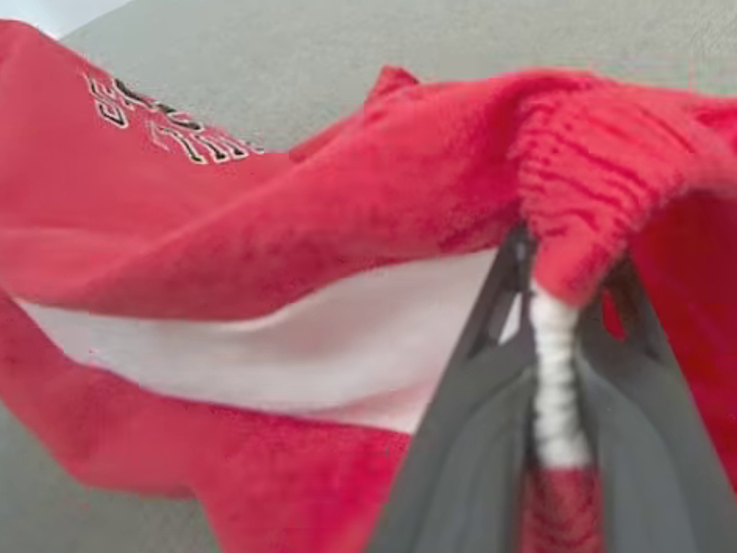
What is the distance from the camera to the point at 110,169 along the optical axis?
0.717 ft

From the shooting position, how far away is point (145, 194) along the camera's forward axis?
0.210 m

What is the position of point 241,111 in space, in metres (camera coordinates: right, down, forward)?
(-0.059, -0.080, 0.396)

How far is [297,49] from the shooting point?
1.464ft

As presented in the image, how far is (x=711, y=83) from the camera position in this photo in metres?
0.274

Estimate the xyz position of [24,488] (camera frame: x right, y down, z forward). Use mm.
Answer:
(-100, 63, 271)

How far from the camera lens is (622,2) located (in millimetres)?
366

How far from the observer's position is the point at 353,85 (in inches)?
14.95

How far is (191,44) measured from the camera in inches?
20.33

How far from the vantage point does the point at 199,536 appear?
0.227 meters

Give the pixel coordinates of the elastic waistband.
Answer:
[567,291]
